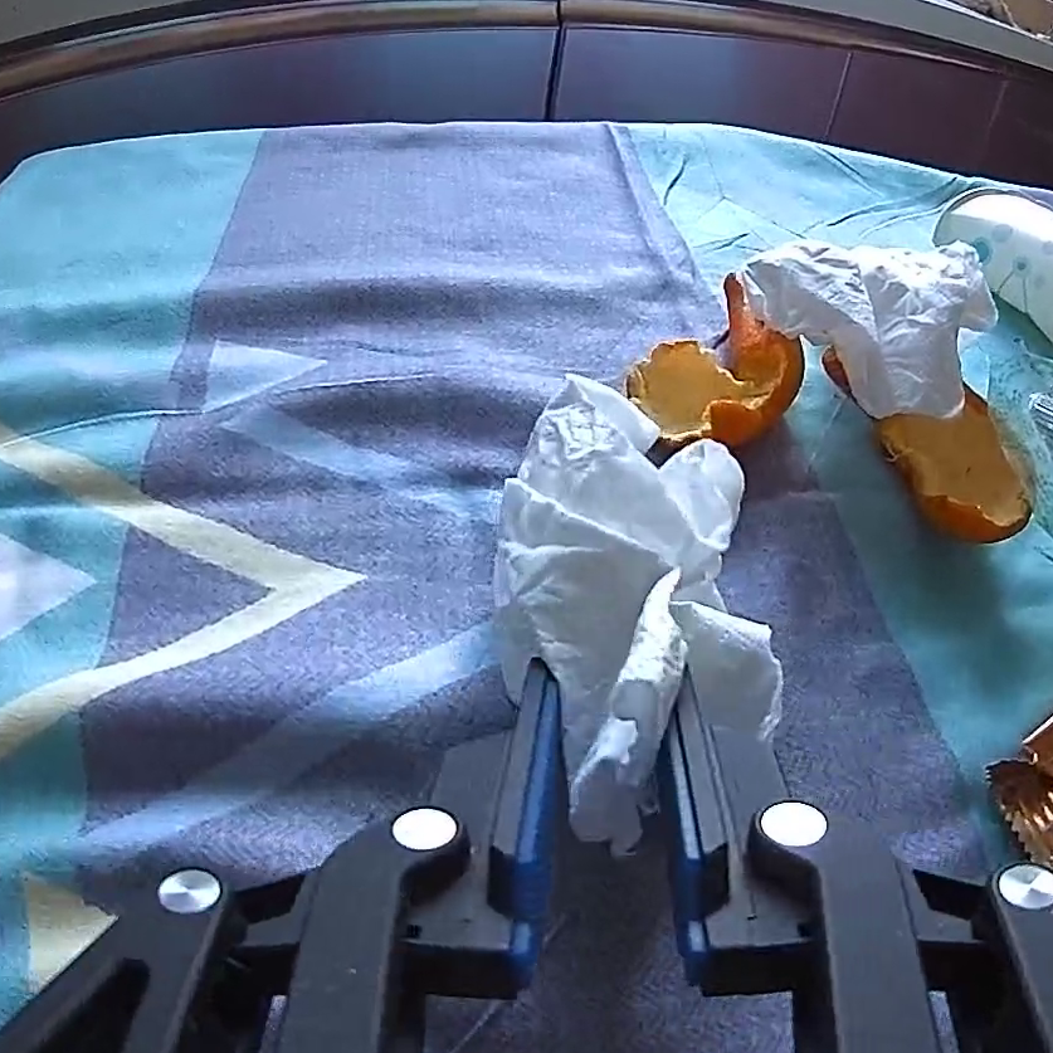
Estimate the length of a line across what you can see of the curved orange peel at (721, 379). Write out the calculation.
Real size ~ 3.2 cm
Opposite edges: (683, 340), (769, 429)
Size in the image = sqrt((769 - 683)**2 + (429 - 340)**2) = 124 px
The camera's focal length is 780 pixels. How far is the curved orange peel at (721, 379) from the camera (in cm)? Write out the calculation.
Distance from the camera = focal length * real size / size in the image = 780 * 3.2 / 124 = 20.1 cm
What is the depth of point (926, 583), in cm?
17.9
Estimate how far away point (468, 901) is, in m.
0.069
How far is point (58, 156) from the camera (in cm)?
27.2
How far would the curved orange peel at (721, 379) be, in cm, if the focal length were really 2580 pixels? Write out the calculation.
Distance from the camera = focal length * real size / size in the image = 2580 * 3.2 / 124 = 66.6 cm
